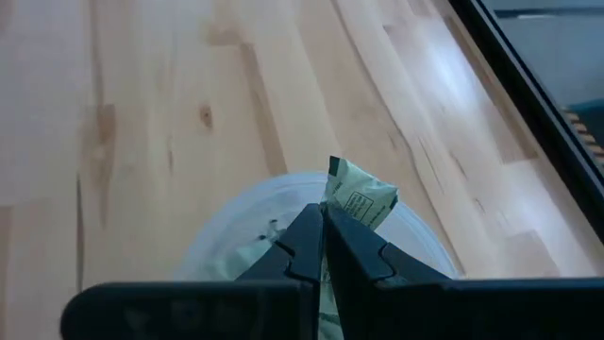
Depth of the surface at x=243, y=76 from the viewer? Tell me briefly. Its depth is about 24.5 centimeters.
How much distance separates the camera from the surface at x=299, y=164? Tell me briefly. It's 22.1 centimeters away.
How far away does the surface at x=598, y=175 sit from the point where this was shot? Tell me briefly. Its depth is about 24.3 centimeters.
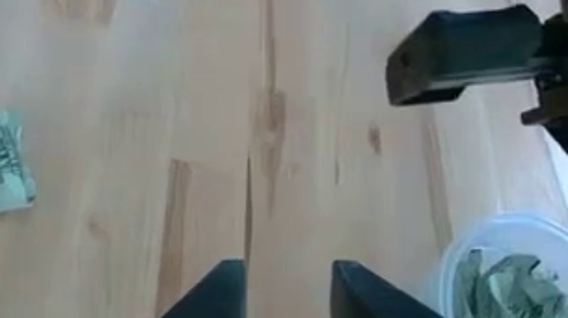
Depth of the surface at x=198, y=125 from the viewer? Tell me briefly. Its depth is about 34.4 centimeters.
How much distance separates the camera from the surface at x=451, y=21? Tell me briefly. It's 18.2 centimeters away.
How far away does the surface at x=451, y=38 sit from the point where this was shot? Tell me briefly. Its depth is about 18.1 centimeters.
